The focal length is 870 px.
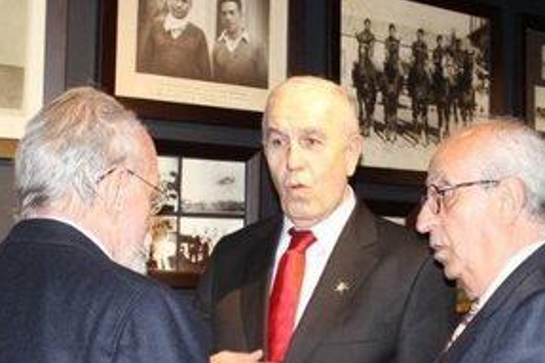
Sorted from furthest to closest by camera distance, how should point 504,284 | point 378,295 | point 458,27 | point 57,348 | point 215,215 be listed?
point 458,27, point 215,215, point 378,295, point 504,284, point 57,348

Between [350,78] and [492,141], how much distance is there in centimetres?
121

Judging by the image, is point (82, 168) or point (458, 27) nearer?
point (82, 168)

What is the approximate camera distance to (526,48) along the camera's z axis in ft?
11.2

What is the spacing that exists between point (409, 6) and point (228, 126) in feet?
2.86

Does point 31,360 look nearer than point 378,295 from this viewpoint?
Yes

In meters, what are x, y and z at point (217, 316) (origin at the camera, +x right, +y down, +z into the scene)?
(-0.14, 0.34, 2.23)

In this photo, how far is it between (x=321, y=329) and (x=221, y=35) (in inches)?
41.1

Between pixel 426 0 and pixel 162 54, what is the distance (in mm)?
1070

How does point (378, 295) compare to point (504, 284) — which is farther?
point (378, 295)

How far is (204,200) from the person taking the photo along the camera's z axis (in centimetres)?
262

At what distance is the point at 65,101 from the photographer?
4.67ft

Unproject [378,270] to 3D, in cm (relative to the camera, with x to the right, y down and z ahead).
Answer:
(26, 21, 209)

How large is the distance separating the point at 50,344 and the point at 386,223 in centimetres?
118

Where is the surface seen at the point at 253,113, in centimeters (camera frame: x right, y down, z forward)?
(-5, -20, 268)

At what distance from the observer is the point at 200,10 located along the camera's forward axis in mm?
2632

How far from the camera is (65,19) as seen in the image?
2414 mm

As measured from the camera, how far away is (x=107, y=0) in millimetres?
2477

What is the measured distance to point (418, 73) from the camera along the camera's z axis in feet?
10.1

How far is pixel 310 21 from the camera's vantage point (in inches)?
113

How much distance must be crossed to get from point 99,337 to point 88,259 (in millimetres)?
135

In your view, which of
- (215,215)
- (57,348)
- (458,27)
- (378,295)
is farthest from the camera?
(458,27)

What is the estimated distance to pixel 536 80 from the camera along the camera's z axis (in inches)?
135
